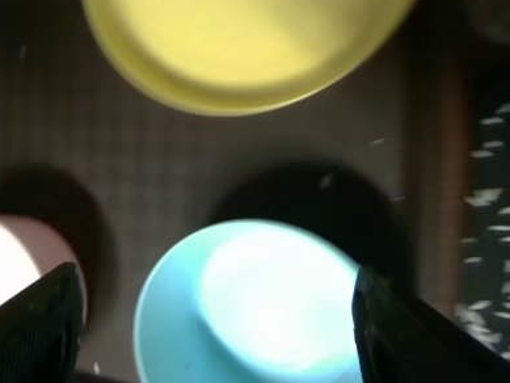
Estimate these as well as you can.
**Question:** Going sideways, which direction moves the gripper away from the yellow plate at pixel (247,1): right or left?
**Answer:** left

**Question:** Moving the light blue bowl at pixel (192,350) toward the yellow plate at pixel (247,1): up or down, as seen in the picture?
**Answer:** up

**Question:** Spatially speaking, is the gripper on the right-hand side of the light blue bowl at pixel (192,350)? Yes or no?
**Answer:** yes

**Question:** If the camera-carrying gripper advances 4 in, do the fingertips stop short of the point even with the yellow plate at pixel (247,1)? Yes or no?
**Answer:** yes

